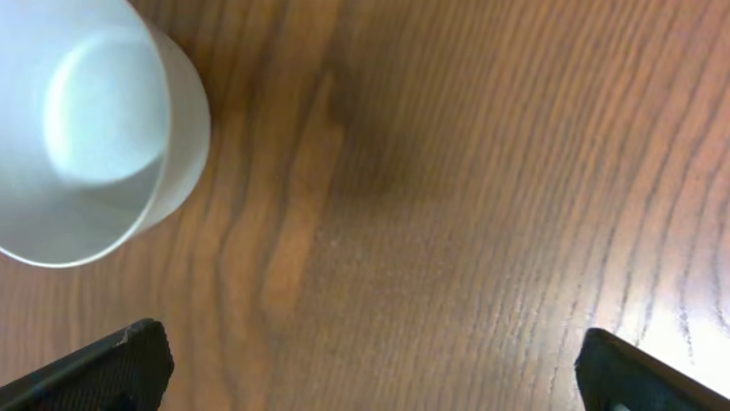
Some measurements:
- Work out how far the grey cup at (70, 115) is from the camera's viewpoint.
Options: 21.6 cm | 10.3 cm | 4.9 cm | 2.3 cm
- 21.6 cm
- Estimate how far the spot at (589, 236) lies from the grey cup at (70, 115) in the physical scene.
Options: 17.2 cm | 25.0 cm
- 25.0 cm
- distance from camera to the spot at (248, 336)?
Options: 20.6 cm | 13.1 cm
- 20.6 cm
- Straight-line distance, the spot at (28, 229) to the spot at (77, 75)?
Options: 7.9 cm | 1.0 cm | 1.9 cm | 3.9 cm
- 7.9 cm
